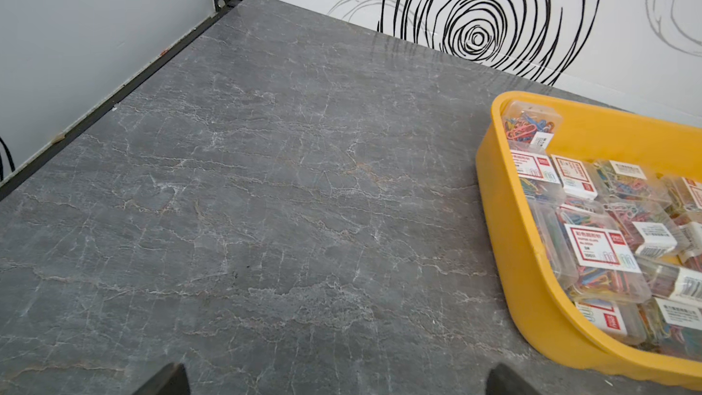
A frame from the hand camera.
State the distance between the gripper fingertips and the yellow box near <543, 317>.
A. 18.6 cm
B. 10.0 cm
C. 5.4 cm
A. 18.6 cm
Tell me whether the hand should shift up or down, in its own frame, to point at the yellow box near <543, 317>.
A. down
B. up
A. down
